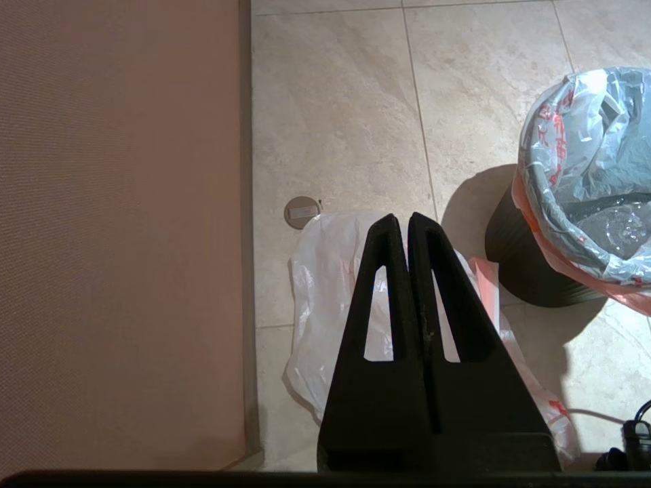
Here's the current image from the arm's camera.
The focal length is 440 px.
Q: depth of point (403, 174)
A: 77.0 cm
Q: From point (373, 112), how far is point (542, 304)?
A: 45.1 cm
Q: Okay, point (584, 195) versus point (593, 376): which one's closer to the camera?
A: point (584, 195)
